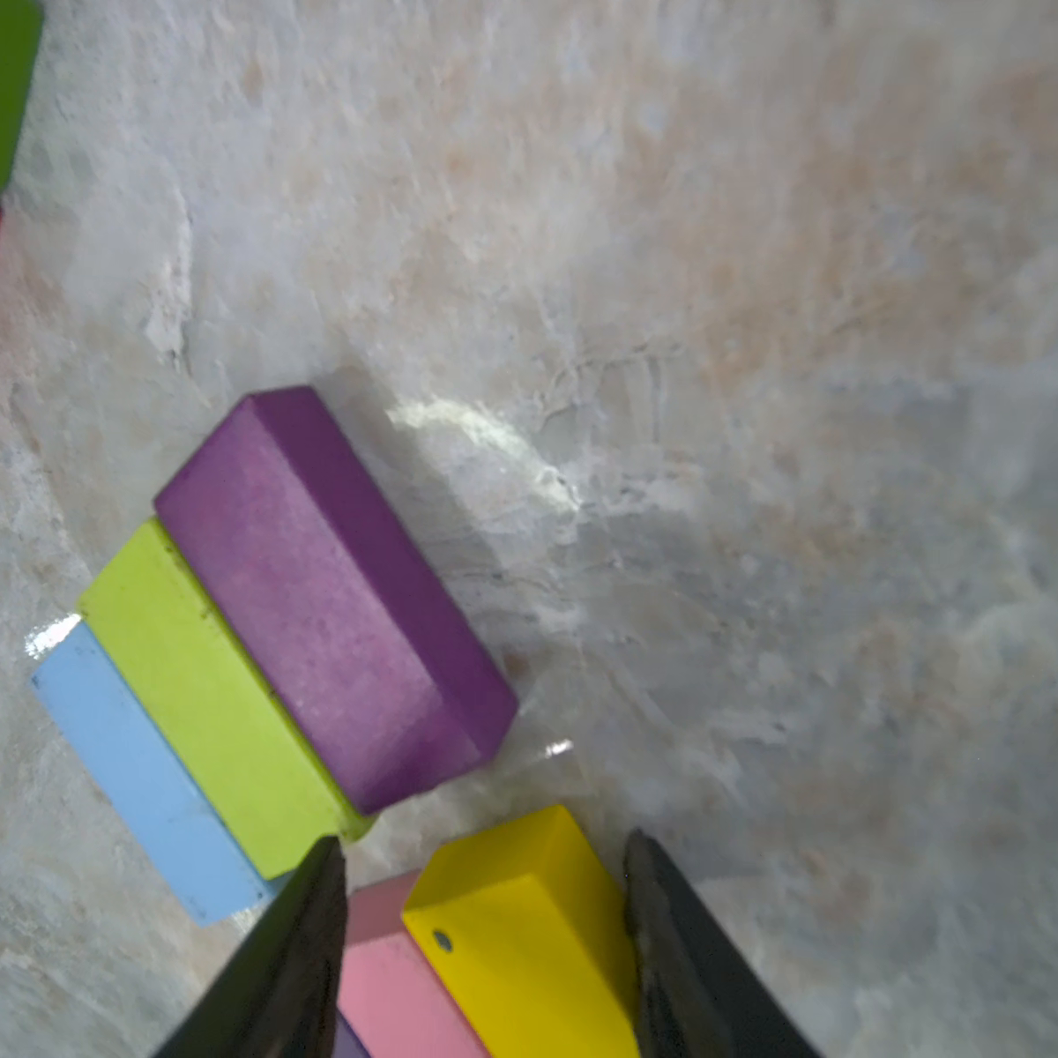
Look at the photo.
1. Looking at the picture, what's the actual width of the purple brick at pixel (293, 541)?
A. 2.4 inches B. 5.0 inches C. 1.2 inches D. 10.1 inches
C.
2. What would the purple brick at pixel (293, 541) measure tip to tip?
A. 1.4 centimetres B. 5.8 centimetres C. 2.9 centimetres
B.
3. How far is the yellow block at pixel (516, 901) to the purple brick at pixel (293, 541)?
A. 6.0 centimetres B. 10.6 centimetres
A.
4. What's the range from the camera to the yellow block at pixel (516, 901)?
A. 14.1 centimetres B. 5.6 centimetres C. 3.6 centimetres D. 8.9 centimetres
D.
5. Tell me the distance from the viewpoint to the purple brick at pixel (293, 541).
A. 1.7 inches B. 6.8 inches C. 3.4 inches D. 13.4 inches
C.
